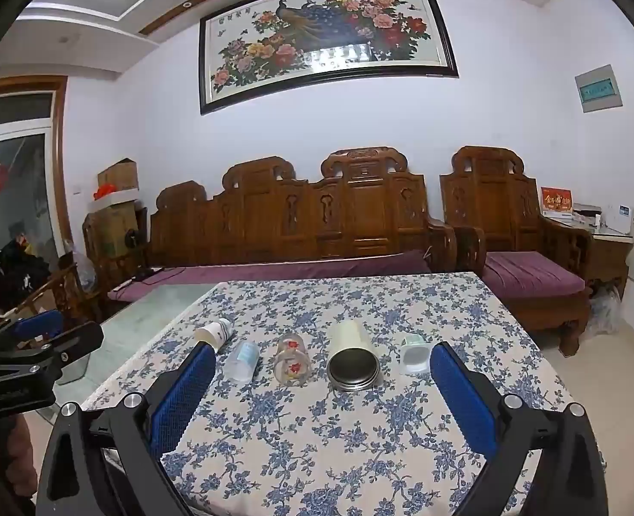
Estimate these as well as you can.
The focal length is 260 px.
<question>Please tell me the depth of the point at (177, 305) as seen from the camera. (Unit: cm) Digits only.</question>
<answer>86.2</answer>
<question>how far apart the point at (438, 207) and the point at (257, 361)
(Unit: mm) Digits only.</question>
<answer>1396</answer>
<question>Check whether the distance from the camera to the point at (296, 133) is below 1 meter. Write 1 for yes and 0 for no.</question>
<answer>0</answer>
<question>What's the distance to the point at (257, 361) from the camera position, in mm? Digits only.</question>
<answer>521</answer>
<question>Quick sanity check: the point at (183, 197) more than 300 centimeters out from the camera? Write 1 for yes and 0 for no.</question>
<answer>0</answer>
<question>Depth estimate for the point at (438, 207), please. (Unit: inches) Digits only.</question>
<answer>58.2</answer>
